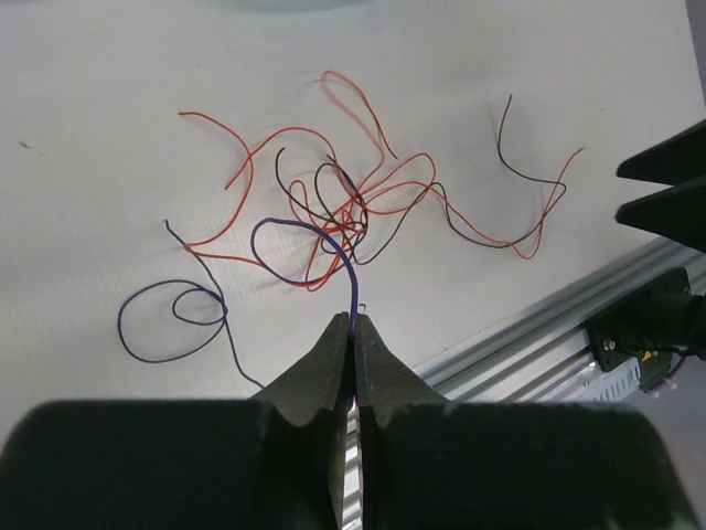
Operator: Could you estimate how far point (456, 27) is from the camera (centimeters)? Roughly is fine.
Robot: 43
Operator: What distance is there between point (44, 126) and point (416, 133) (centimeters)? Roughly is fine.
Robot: 30
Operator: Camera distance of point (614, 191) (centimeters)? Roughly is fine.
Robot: 52
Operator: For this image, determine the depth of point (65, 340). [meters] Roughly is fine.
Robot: 0.31
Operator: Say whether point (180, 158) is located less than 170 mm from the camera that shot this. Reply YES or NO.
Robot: NO.
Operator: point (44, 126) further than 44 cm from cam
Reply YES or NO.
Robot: NO.
